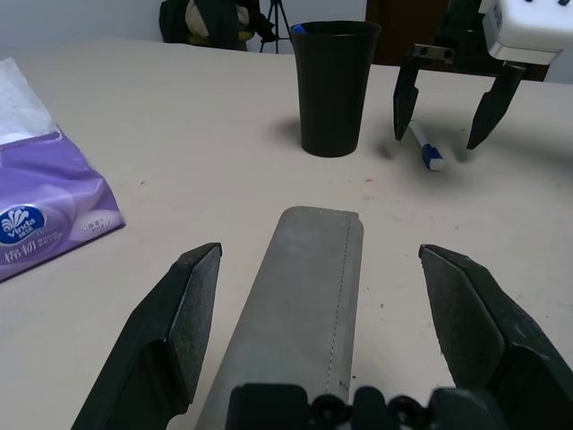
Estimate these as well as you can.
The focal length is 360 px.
the case at x=300, y=305 depth from viewpoint: 7 inches
farther object (pixel x=349, y=343 | pixel x=71, y=163): Pixel x=71, y=163
lens-to-pixel x=436, y=155 distance: 14 inches
camera range to pixel x=29, y=259: 9 inches
pixel x=191, y=19 depth (from camera): 59 inches
nearer of pixel x=486, y=103 and pixel x=398, y=317: Pixel x=398, y=317
